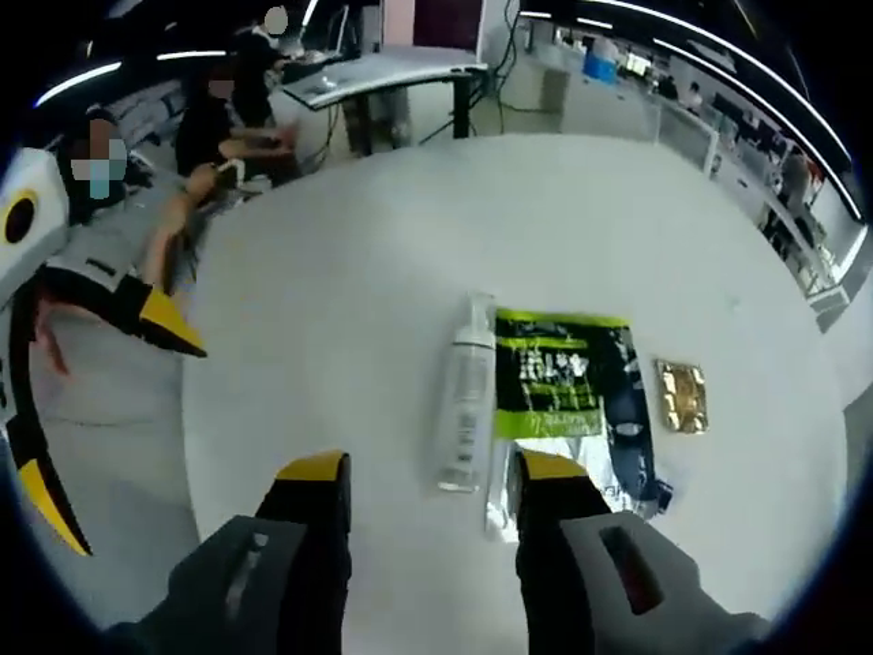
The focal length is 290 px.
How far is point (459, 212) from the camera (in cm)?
28.6
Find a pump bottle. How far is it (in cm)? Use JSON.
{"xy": [465, 396], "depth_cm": 15.3}
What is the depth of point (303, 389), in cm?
18.6
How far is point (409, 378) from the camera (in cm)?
19.0
